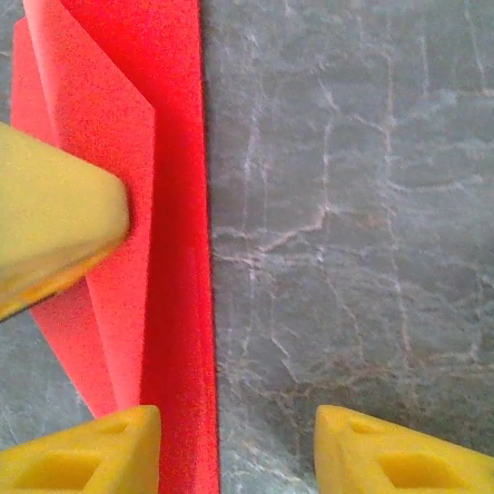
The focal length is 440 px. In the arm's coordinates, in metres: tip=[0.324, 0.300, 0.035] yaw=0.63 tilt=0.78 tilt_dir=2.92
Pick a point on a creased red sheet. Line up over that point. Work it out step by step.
Creased red sheet: at (102, 66)
Going straight down, the gripper lands at: (274, 411)
Offset right in the image ≈ -0.047 m
Offset up in the image ≈ 0.097 m
Image right, in the arm's axes = (cos(yaw), sin(yaw)) = (cos(0.63), sin(0.63)) = (0.808, 0.589)
Image up, in the arm's axes = (-sin(yaw), cos(yaw)) = (-0.589, 0.808)
Move = offset right × image right + offset up × image up = -0.047 × (0.808, 0.589) + 0.097 × (-0.589, 0.808) = (-0.095, 0.051) m
New position = tip + move = (0.324, 0.300) + (-0.095, 0.051) = (0.229, 0.351) m
Distance to move = √((-0.095)² + 0.051²) = 0.108 m
Lined up to begin with (within 0.02 m)? 0.108 ≥ 0.02, so no
